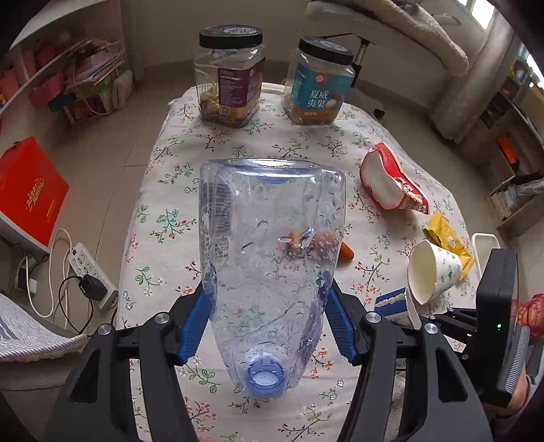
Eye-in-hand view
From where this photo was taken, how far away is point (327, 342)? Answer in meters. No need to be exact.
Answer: 0.20 meters
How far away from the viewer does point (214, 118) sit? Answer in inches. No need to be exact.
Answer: 13 inches
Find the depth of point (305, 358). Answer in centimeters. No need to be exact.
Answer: 12 centimeters
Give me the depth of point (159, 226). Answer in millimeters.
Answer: 233 millimeters
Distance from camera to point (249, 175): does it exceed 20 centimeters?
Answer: no
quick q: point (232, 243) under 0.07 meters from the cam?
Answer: no
